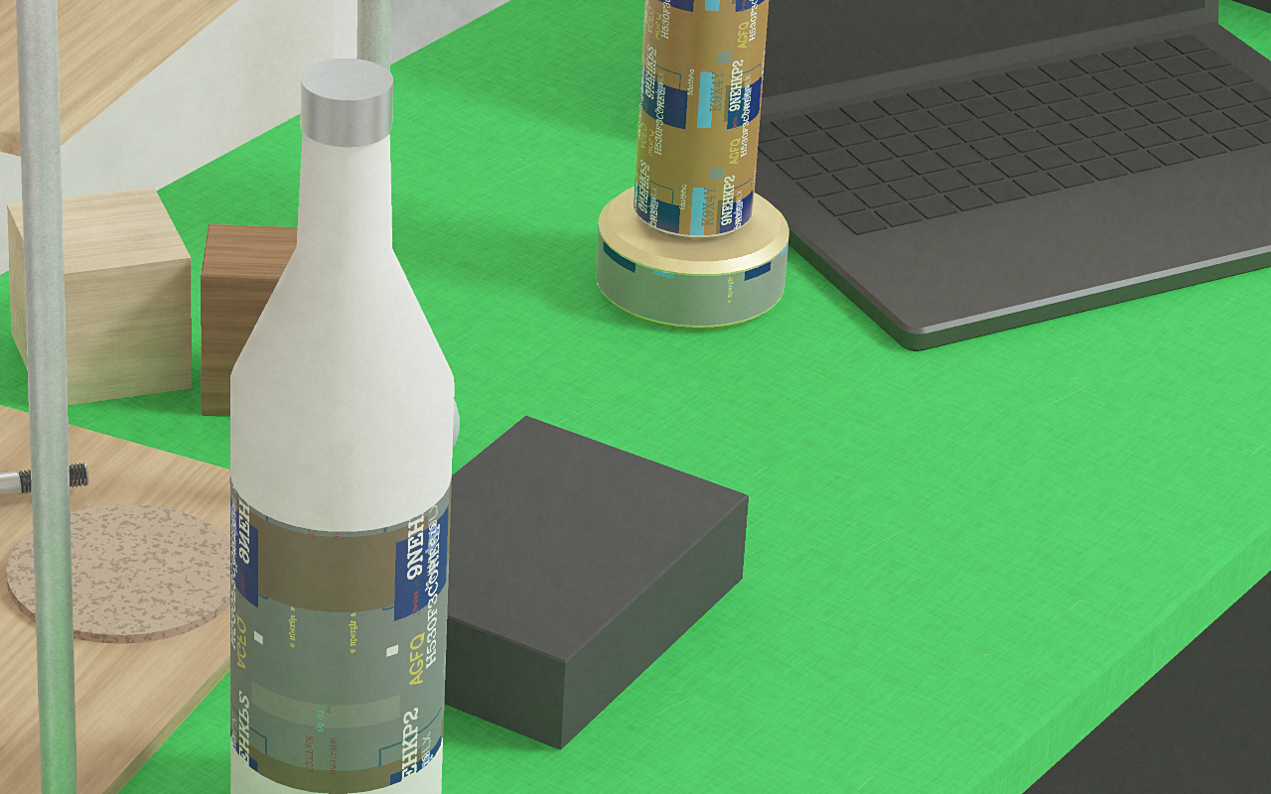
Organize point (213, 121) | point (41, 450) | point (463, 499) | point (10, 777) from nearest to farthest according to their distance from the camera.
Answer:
point (41, 450) < point (10, 777) < point (463, 499) < point (213, 121)

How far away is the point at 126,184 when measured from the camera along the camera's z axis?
7.883 ft

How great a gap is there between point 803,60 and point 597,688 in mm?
503

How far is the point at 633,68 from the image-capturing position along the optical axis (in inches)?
78.44

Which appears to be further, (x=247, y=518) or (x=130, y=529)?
(x=130, y=529)

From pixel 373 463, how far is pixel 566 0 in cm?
74.7

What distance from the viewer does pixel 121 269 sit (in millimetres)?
1673

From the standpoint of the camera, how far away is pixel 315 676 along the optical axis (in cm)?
138.7

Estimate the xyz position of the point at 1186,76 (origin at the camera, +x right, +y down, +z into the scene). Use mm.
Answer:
(271, -158, 1987)

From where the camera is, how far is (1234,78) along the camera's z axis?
1.988 meters

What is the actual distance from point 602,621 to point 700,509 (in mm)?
88

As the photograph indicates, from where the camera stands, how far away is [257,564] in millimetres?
1375

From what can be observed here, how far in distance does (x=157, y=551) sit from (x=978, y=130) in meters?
0.523

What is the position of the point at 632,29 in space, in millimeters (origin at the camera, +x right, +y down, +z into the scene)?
(-2, -185, 2030)

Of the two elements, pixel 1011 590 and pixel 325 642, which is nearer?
pixel 325 642

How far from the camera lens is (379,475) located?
4.422ft

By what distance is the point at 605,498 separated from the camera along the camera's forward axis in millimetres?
1582

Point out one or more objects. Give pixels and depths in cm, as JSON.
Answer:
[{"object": "laptop", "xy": [1013, 155], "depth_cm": 190.9}, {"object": "box", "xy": [575, 575], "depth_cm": 153.6}]
